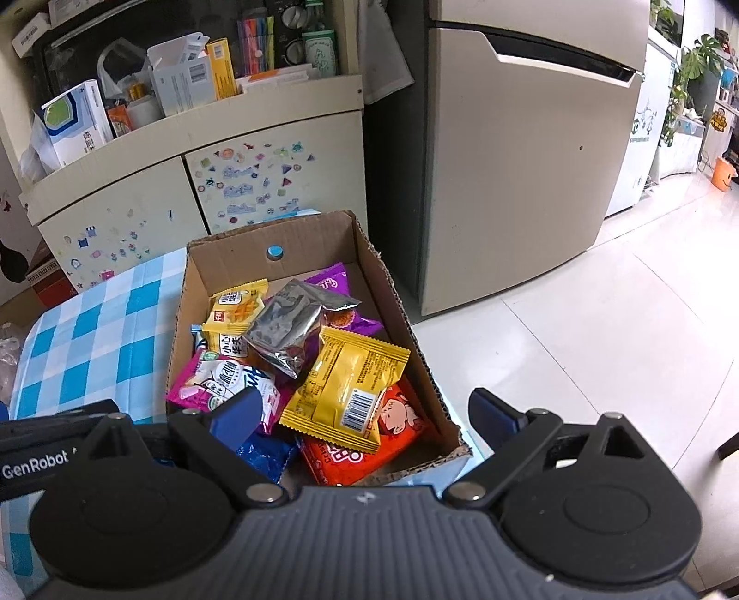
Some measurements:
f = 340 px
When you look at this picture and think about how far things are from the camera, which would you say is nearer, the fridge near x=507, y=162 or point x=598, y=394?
The fridge near x=507, y=162.
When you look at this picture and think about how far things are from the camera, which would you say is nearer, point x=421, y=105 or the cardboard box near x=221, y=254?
The cardboard box near x=221, y=254.
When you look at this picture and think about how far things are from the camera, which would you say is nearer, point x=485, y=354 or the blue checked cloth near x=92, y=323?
The blue checked cloth near x=92, y=323.
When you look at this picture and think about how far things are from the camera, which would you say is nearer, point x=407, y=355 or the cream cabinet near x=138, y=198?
Point x=407, y=355.
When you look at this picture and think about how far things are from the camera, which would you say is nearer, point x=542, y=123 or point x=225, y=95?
Point x=225, y=95.
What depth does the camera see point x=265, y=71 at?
38.2 cm.
